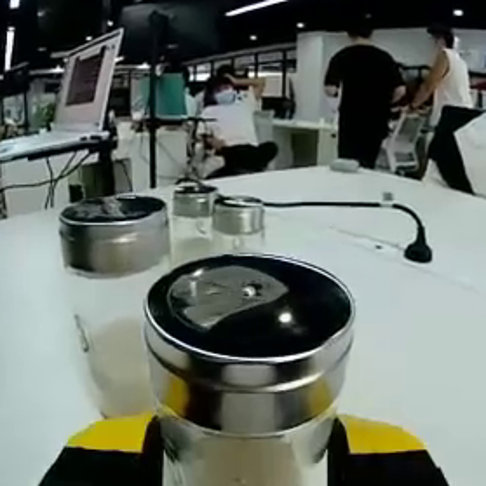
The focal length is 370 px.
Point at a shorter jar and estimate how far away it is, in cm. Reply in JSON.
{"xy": [239, 215], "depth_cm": 29.4}
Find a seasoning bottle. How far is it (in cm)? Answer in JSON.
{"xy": [246, 331], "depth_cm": 7.9}
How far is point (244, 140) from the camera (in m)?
2.622
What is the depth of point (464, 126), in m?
0.997
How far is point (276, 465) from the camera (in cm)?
8.2
